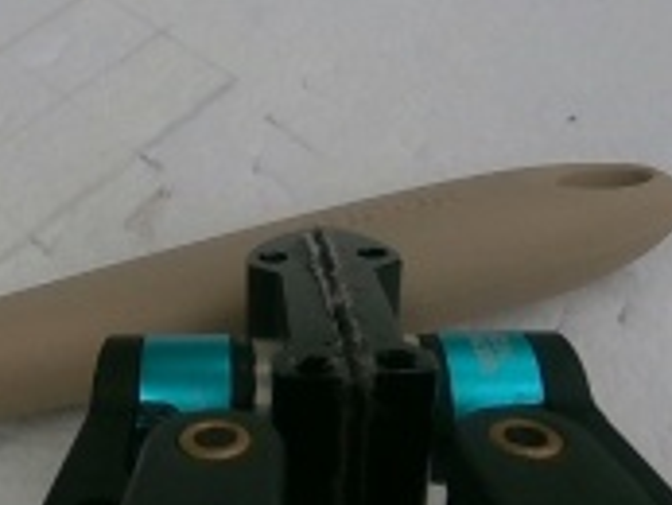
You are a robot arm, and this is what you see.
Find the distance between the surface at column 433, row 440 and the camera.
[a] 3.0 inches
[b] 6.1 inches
[a]
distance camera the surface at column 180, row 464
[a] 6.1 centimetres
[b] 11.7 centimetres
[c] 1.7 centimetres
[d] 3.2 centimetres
[a]
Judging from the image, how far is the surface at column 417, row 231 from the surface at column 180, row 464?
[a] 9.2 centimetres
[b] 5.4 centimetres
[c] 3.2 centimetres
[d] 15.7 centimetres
[b]
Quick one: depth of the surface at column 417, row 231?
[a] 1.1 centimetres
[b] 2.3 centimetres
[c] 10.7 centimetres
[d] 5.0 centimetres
[c]
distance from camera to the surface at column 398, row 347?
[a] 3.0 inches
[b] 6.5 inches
[a]
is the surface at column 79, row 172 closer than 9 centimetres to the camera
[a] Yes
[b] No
[b]
